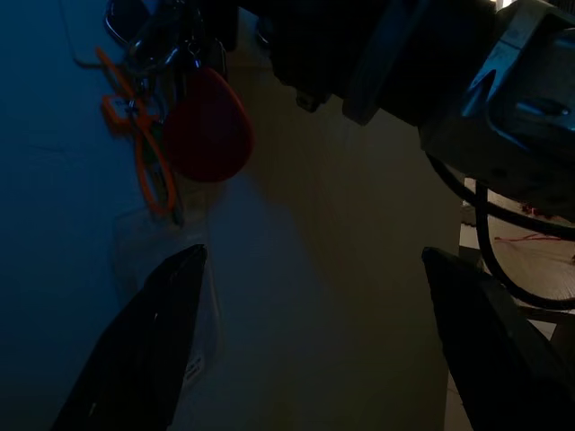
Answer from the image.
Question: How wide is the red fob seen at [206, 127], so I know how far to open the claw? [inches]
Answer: 1.4 inches or so.

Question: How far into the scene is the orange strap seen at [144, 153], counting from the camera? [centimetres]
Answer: 15.7 centimetres from the camera.

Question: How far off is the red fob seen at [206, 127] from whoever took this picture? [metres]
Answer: 0.151 metres, roughly.

